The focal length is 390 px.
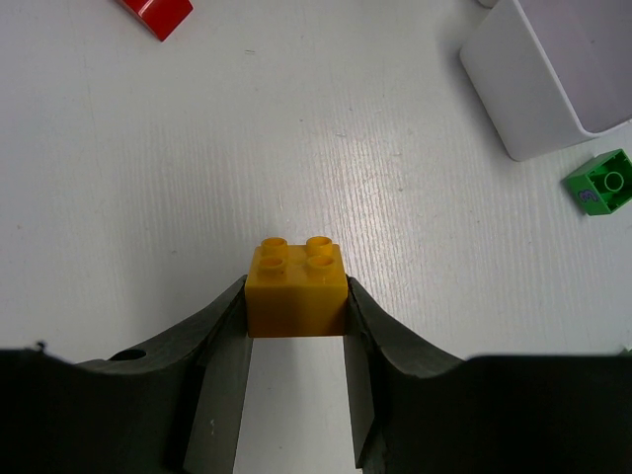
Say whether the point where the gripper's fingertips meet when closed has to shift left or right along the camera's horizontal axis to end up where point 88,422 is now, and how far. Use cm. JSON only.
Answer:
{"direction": "left", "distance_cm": 1.9}

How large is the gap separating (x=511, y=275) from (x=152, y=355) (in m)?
0.259

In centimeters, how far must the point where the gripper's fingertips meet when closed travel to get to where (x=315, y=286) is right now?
2.9

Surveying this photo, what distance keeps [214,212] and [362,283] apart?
11.1cm

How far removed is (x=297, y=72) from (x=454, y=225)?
151 millimetres

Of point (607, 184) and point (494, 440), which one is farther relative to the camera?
point (607, 184)

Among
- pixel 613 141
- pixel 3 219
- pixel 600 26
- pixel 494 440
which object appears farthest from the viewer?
pixel 613 141

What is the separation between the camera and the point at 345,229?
0.868ft

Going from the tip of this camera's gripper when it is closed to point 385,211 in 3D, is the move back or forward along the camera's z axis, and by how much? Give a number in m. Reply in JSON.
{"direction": "forward", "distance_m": 0.117}

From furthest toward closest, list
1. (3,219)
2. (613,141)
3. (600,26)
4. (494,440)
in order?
(613,141)
(3,219)
(600,26)
(494,440)

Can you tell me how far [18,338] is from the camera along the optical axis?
25.2cm

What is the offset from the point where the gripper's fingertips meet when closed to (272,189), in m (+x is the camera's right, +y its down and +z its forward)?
(-0.024, -0.053, 0.112)

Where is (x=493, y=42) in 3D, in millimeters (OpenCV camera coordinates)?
(106, -120, 230)

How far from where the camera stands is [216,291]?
0.260 metres

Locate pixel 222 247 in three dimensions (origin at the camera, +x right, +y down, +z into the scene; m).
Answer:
(-0.063, 0.003, 0.260)

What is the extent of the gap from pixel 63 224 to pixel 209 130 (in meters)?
0.115

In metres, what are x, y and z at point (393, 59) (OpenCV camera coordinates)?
(0.053, -0.127, 0.267)

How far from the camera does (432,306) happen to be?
0.878 ft

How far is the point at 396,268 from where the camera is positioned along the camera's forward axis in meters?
0.266

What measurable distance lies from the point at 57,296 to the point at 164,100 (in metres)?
0.149

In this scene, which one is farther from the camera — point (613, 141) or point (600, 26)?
point (613, 141)

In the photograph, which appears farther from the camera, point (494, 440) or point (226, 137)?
point (226, 137)

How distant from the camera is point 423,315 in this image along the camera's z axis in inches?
10.52

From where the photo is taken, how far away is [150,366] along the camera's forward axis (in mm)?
64

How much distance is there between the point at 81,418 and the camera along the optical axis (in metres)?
0.042

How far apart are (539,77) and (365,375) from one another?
208mm

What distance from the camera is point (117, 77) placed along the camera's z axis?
0.256 meters
